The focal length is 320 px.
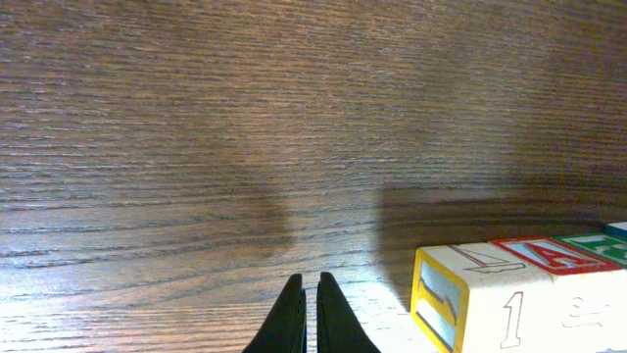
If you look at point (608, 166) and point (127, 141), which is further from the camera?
point (608, 166)

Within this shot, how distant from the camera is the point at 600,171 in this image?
0.440 ft

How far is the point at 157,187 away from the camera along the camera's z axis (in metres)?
0.10

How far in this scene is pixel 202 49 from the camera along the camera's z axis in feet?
0.31

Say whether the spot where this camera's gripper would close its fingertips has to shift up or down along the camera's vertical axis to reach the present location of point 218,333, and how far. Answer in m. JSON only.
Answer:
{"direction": "down", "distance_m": 0.021}

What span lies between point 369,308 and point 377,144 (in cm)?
6.3

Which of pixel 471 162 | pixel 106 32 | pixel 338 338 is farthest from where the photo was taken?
pixel 471 162

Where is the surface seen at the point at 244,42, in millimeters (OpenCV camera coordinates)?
(-21, -41, 96)

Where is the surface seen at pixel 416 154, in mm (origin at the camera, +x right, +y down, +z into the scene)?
(37, -8, 114)

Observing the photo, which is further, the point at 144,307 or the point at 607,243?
the point at 607,243

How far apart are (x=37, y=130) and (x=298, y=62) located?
0.08 m

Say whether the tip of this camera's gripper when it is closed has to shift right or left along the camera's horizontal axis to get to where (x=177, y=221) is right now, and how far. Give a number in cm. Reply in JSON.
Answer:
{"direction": "left", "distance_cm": 4.3}

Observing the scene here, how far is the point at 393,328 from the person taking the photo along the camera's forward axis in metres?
0.13

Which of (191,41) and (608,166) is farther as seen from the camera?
(608,166)

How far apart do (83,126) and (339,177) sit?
0.08 metres

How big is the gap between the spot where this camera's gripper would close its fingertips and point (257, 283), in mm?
24

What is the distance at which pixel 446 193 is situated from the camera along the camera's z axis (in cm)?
12.0

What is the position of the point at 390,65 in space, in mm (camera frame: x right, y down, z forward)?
(25, -38, 106)

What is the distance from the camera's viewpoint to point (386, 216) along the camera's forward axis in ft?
0.38

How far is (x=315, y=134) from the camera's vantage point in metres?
0.10

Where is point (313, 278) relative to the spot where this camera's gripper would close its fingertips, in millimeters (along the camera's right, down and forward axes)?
(1, 3, 19)

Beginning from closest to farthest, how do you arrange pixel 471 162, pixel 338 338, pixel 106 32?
pixel 338 338, pixel 106 32, pixel 471 162

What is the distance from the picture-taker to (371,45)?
10.4 centimetres

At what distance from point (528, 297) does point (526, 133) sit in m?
0.06

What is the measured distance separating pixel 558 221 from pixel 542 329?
5.6 centimetres

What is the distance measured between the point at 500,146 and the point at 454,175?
22mm

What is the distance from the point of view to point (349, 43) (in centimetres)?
10.2
